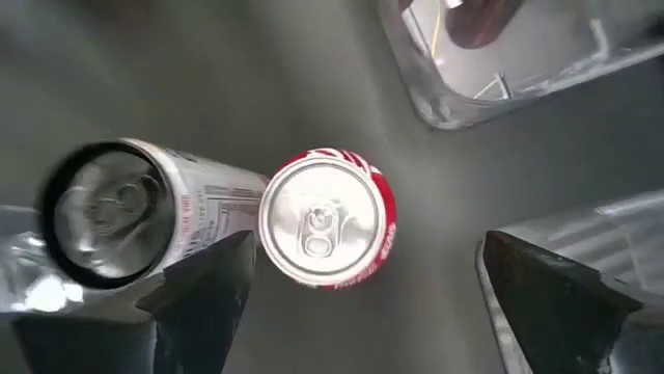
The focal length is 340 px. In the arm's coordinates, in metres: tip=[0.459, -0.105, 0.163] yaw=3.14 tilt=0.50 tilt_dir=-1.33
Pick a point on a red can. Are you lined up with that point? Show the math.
Red can: pixel (327, 218)
Where the gripper would land: (372, 243)
Offset right in the picture ≈ -0.018 m
Offset up in the picture ≈ 0.010 m
Picture right, in the arm's axes = (cos(yaw), sin(yaw)) = (cos(3.14), sin(3.14)) = (-1.000, 0.002)
Picture up, in the arm's axes = (-sin(yaw), cos(yaw)) = (-0.002, -1.000)
Move = offset right * picture right + offset up * picture up = -0.018 * (-1.000, 0.002) + 0.010 * (-0.002, -1.000) = (0.018, -0.010) m
New position = tip + move = (0.459, -0.105) + (0.018, -0.010) = (0.477, -0.115) m
Length of the move = sqrt(0.018^2 + (-0.010)^2) = 0.021 m
Lined up (within 0.02 m)? 0.021 >= 0.02, so no
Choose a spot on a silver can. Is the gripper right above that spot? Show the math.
Silver can: pixel (125, 223)
Where the gripper would land: (372, 243)
Offset right in the picture ≈ -0.089 m
Offset up in the picture ≈ 0.007 m
Picture right, in the arm's axes = (cos(yaw), sin(yaw)) = (cos(3.14), sin(3.14)) = (-1.000, 0.002)
Picture up, in the arm's axes = (-sin(yaw), cos(yaw)) = (-0.002, -1.000)
Move = offset right * picture right + offset up * picture up = -0.089 * (-1.000, 0.002) + 0.007 * (-0.002, -1.000) = (0.089, -0.007) m
New position = tip + move = (0.459, -0.105) + (0.089, -0.007) = (0.548, -0.112) m
Length of the move = sqrt(0.089^2 + (-0.007)^2) = 0.089 m
Lined up (within 0.02 m)? 0.089 >= 0.02, so no
